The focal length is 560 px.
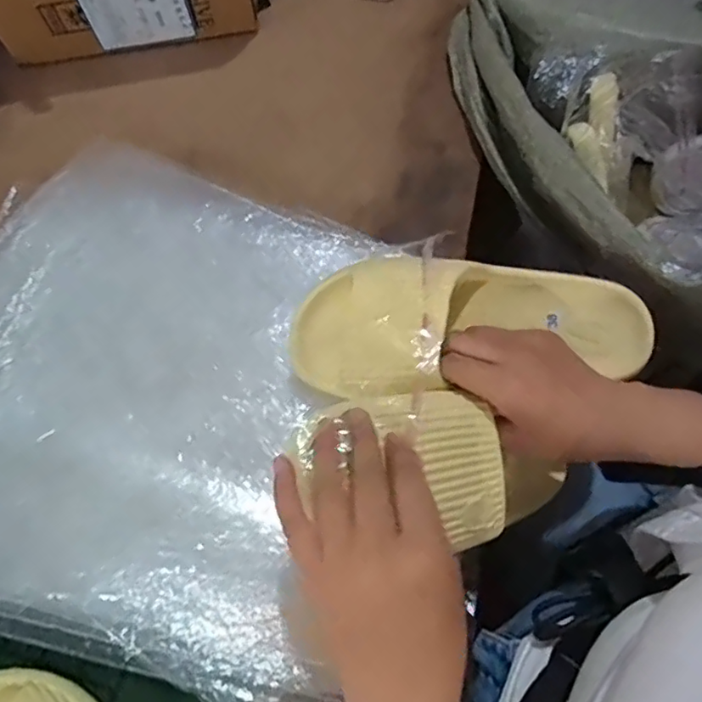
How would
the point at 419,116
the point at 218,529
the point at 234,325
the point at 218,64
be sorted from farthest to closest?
the point at 218,64, the point at 419,116, the point at 234,325, the point at 218,529

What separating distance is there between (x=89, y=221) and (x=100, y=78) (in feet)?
0.822

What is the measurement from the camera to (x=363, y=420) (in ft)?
1.046

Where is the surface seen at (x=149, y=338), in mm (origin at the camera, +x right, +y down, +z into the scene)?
(-164, -11, 474)

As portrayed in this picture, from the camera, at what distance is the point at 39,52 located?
24.83 inches

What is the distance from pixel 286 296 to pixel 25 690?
30.9cm

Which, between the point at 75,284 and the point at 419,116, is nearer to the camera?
the point at 75,284

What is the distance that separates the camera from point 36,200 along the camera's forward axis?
52.4 cm

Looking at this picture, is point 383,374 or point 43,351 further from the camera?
point 43,351

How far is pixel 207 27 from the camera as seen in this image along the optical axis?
2.087 feet

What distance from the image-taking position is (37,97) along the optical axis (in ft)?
2.022

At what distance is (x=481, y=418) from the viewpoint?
0.342m

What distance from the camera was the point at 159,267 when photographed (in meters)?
0.491

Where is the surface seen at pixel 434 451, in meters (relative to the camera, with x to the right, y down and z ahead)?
(0.050, 0.059, 0.336)

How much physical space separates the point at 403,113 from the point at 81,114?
1.160ft

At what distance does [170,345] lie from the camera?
18.52 inches

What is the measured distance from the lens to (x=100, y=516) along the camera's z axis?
40.4 centimetres

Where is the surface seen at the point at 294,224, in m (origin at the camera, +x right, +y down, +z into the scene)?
(-0.051, -0.116, 0.511)

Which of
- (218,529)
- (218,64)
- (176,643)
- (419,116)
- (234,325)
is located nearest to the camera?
(176,643)

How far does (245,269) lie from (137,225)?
0.107 metres

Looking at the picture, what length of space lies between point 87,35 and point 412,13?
0.374m

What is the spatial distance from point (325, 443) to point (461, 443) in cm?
8.4
